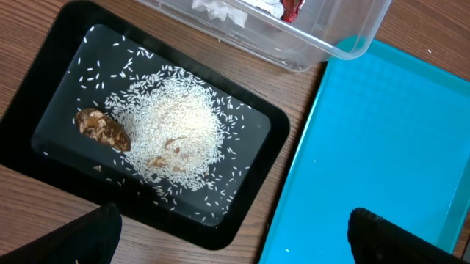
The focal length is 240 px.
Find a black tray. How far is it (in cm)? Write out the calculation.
Position in the image: (37, 124)
Opposite edges: (28, 73), (255, 194)
Apparent span = √((255 - 28)² + (194 - 73)²) = 257 px
Actual span ≈ 27.0 cm
Distance = focal length × actual span / apparent span = 240 × 27.0 / 257 = 25.2 cm
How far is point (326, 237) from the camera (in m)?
0.345
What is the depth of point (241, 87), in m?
0.279
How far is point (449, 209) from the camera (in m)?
0.379
